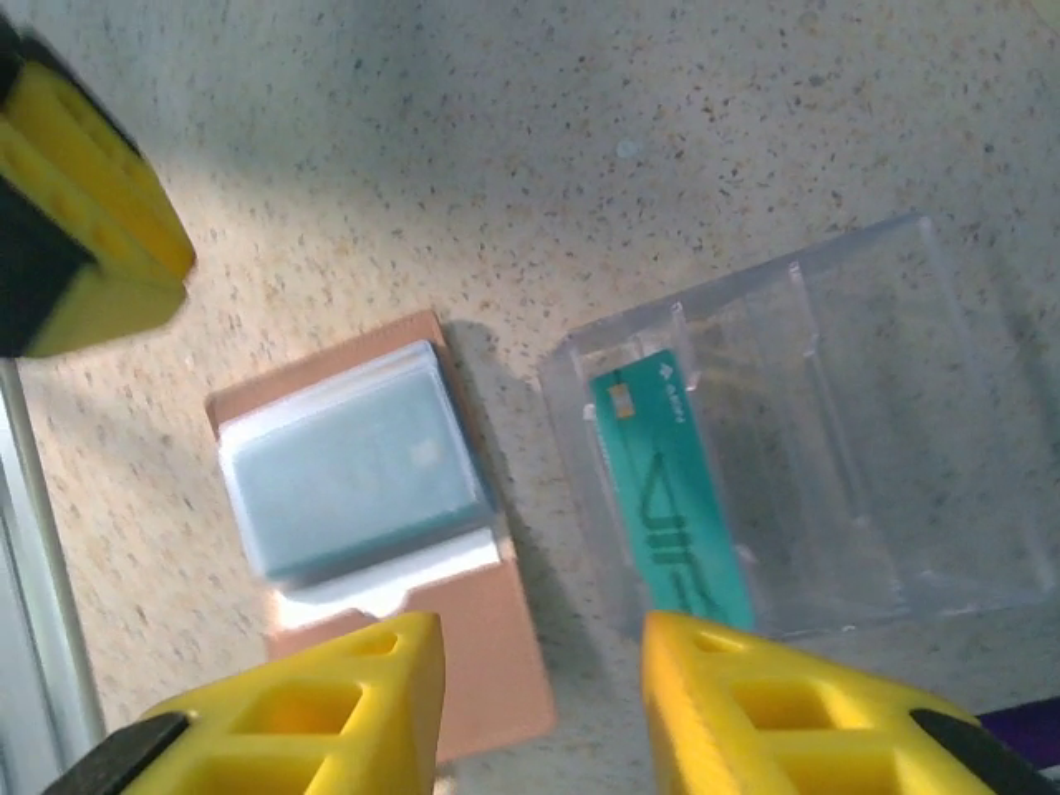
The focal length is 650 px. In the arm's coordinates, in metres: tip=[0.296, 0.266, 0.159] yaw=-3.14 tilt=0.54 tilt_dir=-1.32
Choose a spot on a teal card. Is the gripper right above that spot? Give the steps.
Teal card: at (671, 497)
Where the gripper would land: (599, 521)
Gap right in the picture ≈ 0.025 m
Gap up in the picture ≈ 0.012 m
Picture right, in the arm's axes = (cos(yaw), sin(yaw)) = (cos(-3.14), sin(-3.14)) = (-1.000, -0.002)
Picture up, in the arm's axes = (-sin(yaw), cos(yaw)) = (0.002, -1.000)
Move = gap right * picture right + gap up * picture up = 0.025 * (-1.000, -0.002) + 0.012 * (0.002, -1.000) = (-0.025, -0.012) m
Target = tip + move = (0.296, 0.266) + (-0.025, -0.012) = (0.271, 0.254) m
Distance to move = sqrt((-0.025)^2 + (-0.012)^2) = 0.028 m
Lined up (within 0.02 m)? 0.028 >= 0.02, so no
